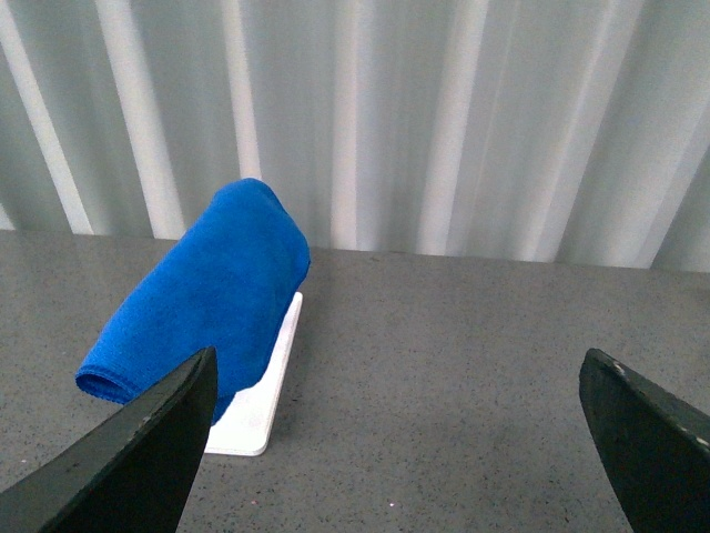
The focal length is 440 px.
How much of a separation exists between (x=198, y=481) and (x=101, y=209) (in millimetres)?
533

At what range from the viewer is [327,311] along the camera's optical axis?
576mm

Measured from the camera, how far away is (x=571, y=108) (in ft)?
1.935

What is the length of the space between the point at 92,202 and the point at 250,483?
55.8 cm

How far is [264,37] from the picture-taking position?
55.8 cm

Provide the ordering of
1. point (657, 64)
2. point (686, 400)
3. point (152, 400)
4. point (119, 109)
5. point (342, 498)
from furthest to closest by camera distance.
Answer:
1. point (119, 109)
2. point (657, 64)
3. point (686, 400)
4. point (342, 498)
5. point (152, 400)

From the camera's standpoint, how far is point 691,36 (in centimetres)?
53.6

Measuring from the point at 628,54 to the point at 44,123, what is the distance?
801 millimetres

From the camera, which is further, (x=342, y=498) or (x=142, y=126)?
(x=142, y=126)

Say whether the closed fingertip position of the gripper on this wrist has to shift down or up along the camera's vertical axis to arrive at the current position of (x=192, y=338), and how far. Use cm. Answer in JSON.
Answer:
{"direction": "down", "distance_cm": 2.4}

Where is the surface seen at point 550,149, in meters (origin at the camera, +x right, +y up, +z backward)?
(0.281, 0.177, -0.630)

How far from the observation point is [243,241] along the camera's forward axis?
379 mm

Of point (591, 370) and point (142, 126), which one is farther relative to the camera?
point (142, 126)

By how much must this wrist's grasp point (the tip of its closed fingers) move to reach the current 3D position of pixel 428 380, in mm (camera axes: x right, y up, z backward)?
(71, -94, -375)

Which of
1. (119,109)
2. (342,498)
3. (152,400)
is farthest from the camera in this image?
(119,109)

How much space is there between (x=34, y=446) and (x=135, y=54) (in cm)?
47.1

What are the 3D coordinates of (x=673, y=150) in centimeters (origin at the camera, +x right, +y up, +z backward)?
(43.3, 16.6, -59.5)

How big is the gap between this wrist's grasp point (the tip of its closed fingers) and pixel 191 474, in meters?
0.048

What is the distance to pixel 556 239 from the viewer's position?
2.312 ft

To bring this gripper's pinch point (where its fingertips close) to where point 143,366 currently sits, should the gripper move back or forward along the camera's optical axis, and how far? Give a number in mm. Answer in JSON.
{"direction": "forward", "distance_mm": 178}

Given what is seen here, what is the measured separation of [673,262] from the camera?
717 millimetres

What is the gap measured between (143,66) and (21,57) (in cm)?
15.9

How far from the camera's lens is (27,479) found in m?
0.062

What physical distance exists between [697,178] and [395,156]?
1.441 ft

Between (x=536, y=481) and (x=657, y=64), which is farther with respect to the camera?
(x=657, y=64)

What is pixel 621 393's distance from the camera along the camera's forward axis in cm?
8.5

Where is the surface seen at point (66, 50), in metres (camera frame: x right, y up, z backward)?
(-0.394, 0.303, -0.598)
